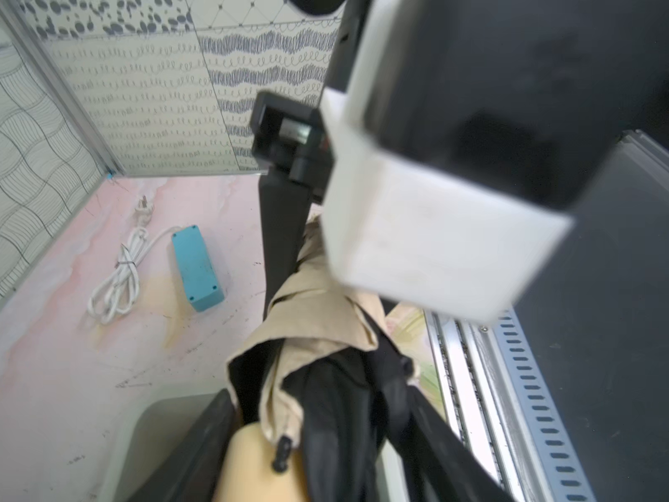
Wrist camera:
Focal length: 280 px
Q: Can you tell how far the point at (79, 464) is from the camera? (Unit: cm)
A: I'd say 32.4 centimetres.
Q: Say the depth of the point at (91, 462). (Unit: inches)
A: 12.8 inches from the camera.
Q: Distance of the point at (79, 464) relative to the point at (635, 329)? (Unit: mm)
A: It comes to 737 millimetres.
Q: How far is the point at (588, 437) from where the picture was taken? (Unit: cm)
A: 34.2 centimetres, roughly.
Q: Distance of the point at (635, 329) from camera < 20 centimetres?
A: No.
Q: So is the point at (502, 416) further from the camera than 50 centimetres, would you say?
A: No.
